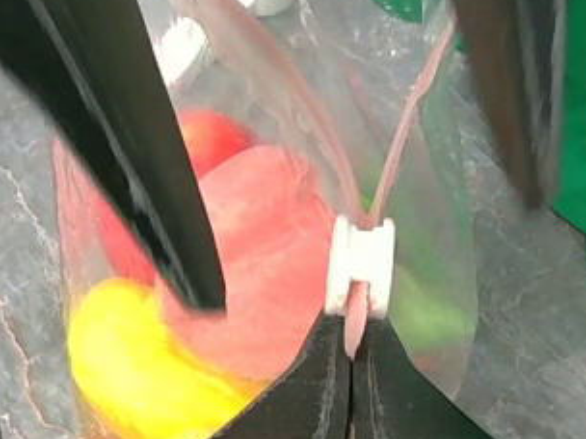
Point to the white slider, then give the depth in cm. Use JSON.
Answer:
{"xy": [363, 260], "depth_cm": 11.6}

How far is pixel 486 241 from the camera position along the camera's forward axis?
468 millimetres

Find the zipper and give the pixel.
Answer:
(399, 143)

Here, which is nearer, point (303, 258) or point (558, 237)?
point (303, 258)

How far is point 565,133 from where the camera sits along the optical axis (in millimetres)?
485

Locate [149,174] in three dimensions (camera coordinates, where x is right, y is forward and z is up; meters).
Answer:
(-0.019, 0.101, 0.006)

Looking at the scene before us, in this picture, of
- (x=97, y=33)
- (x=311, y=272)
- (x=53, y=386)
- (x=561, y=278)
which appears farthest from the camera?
(x=561, y=278)

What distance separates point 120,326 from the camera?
0.251 metres

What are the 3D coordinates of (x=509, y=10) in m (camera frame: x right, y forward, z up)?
(0.027, 0.093, 0.026)

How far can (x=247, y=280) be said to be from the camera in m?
0.223

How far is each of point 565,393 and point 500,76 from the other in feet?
1.169

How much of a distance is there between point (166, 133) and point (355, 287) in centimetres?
3.7

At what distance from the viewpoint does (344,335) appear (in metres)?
0.124

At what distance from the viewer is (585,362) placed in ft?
1.394

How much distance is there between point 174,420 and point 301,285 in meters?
0.060

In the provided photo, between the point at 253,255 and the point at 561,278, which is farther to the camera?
the point at 561,278

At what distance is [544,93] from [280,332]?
137 millimetres

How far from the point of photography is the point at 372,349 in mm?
114

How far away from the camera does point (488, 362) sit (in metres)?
0.424
